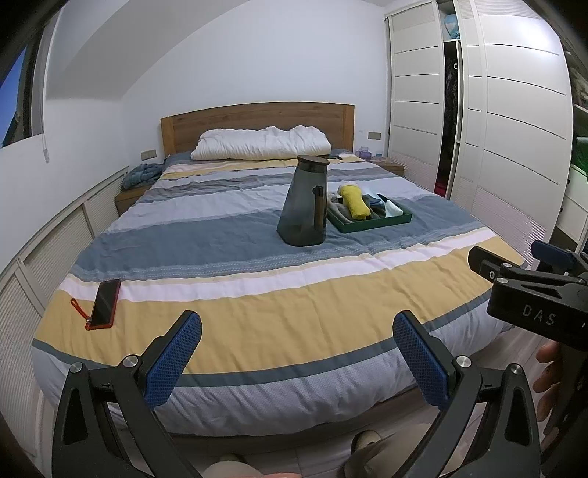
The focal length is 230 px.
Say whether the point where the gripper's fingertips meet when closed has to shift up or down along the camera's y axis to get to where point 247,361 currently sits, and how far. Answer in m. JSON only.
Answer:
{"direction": "down", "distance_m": 0.155}

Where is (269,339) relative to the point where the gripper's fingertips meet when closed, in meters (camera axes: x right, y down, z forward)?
(-0.046, 0.126, 0.254)

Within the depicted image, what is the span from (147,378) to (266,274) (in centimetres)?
46.5

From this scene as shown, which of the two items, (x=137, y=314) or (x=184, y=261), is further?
(x=184, y=261)

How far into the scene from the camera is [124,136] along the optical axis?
156.4cm

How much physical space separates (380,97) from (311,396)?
270.0cm

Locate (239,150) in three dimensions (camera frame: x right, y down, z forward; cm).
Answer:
(-41.9, -74.8, 156.4)

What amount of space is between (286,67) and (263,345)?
7.532ft

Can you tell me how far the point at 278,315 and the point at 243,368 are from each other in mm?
128

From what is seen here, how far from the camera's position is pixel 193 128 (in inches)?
68.21

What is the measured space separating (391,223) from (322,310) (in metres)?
0.473

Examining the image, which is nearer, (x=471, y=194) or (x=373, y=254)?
(x=373, y=254)

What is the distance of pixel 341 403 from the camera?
1.089ft

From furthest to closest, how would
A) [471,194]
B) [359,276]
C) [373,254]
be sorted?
[471,194], [373,254], [359,276]

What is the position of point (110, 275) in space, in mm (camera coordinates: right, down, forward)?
(-539, 74, 497)

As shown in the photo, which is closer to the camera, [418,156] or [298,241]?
[298,241]

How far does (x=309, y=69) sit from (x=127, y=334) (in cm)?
240.9

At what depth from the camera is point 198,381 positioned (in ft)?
1.021

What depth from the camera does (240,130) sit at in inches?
66.24

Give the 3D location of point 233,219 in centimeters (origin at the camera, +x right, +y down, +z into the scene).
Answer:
(-22.1, -10.8, 78.7)

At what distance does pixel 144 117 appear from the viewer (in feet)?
5.069

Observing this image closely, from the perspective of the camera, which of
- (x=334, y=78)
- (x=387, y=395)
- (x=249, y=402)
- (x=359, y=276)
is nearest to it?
(x=249, y=402)

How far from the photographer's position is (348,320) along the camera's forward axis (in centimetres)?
41.9

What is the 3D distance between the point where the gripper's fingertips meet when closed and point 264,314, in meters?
0.317

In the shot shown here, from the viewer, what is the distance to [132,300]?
0.436 metres

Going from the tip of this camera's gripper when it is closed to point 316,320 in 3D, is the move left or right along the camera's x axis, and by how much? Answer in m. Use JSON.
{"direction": "right", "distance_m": 0.041}

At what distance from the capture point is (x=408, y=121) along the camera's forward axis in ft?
6.091
